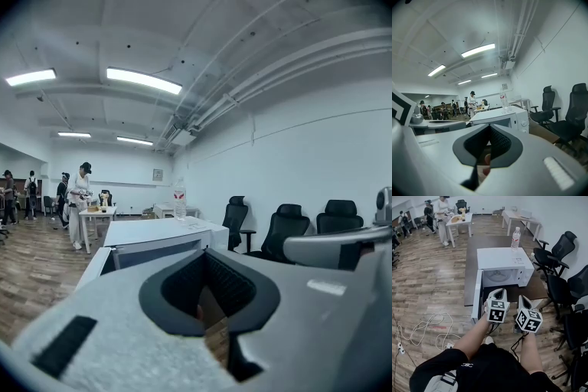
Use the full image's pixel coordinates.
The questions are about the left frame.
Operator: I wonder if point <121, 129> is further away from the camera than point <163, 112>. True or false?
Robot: true
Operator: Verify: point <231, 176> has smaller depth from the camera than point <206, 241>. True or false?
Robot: false
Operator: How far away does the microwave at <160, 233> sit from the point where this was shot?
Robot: approximately 1.2 feet
